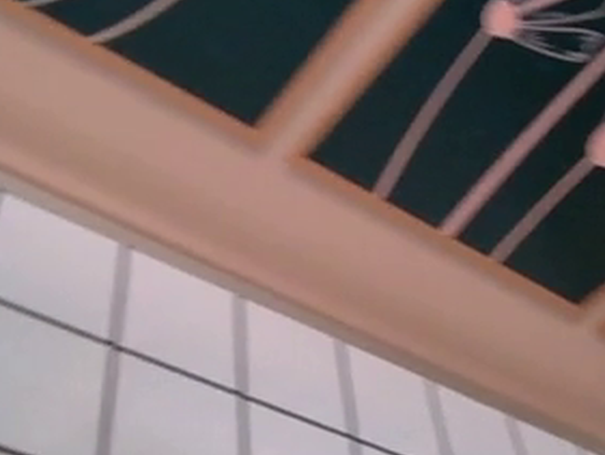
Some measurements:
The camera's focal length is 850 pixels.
### Between pixel (x=302, y=221) and pixel (x=315, y=33), what's closest to the camera?
Pixel (x=315, y=33)

### Find the distance between the back wall near (x=123, y=128) and the camera.
Around 0.605 meters

### What depth does the camera see pixel (x=188, y=63) at?
Around 0.578 meters

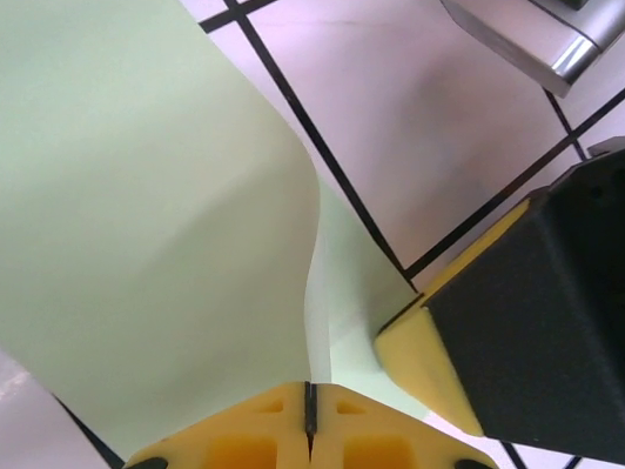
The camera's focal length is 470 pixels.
### Between pixel (x=0, y=440) and pixel (x=482, y=463), what's closest to the camera?
Pixel (x=482, y=463)

### Find the distance between pixel (x=273, y=191) and the camera.
Around 0.142 meters

### What depth does the camera see pixel (x=502, y=78) at?
Around 0.180 meters

